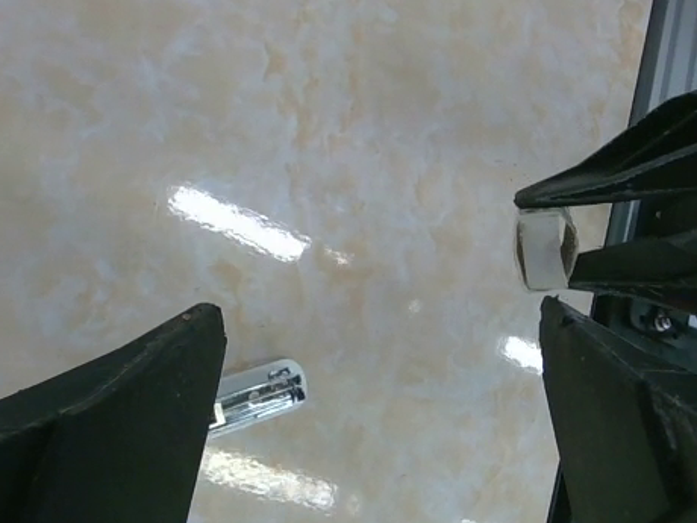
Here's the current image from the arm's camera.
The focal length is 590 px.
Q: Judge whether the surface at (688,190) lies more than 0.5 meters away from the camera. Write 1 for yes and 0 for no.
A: 0
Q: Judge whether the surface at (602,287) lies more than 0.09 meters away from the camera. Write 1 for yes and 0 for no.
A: 1
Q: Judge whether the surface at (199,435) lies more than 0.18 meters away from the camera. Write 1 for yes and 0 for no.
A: 0
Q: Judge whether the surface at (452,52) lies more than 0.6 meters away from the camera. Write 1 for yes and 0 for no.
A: 0
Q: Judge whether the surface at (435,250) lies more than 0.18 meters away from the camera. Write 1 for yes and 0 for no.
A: 1
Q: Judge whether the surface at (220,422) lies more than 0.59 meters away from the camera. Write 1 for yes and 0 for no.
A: 0
